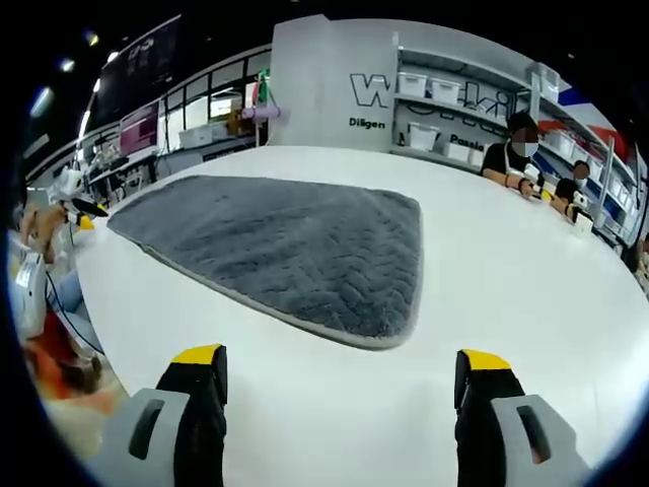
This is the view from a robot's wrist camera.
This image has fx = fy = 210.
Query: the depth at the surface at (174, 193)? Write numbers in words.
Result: Seventeen inches.
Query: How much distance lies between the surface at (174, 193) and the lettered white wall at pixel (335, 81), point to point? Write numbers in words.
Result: One hundred four inches.
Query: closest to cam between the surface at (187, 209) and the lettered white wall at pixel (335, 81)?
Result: The surface at (187, 209).
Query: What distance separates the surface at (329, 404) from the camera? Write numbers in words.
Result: Four inches.
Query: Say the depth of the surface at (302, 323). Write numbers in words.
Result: Six inches.
